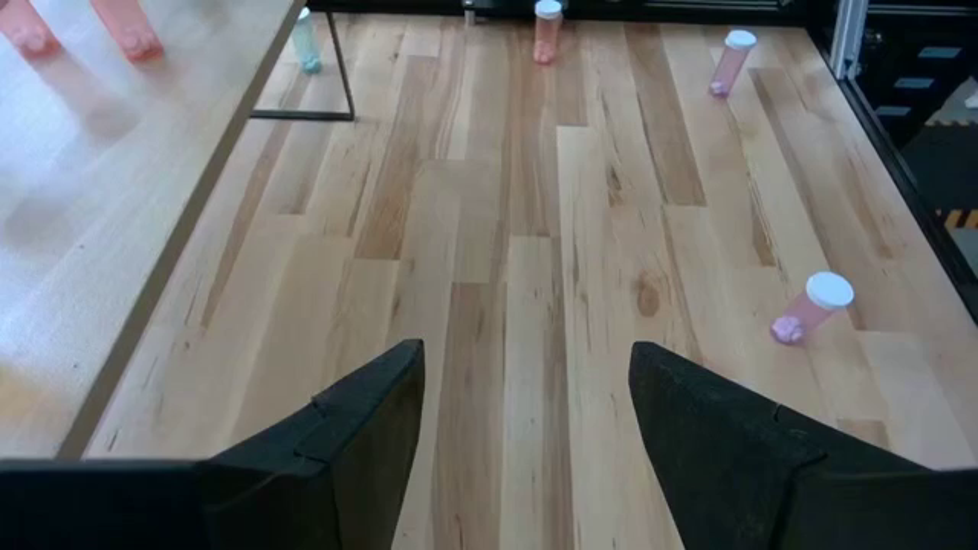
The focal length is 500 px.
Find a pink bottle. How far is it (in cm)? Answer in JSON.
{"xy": [827, 297], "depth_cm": 31.4}
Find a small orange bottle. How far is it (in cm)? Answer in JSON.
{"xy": [144, 45], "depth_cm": 30.3}
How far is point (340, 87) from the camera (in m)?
0.527
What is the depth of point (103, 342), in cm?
19.3
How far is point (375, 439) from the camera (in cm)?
7.1
